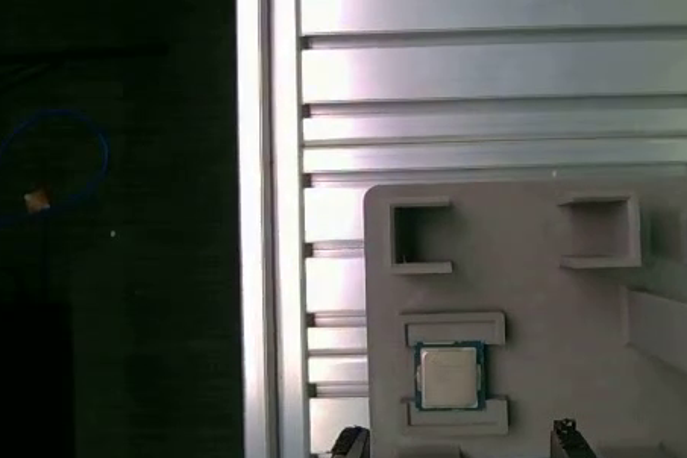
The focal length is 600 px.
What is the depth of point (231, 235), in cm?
120.7
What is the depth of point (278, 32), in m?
0.35
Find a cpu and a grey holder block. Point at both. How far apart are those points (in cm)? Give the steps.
Cpu: at (449, 376), depth: about 31.9 cm
Grey holder block: at (578, 345), depth: about 33.2 cm
Difference in the image plane: about 7.3 cm
Depth difference = 33.2 - 31.9 = 1.3 cm
Distance = sqrt(difference in the image plane^2 + depth difference^2) = sqrt(7.3^2 + 1.3^2) = 7.4 cm
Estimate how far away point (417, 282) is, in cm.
33.6
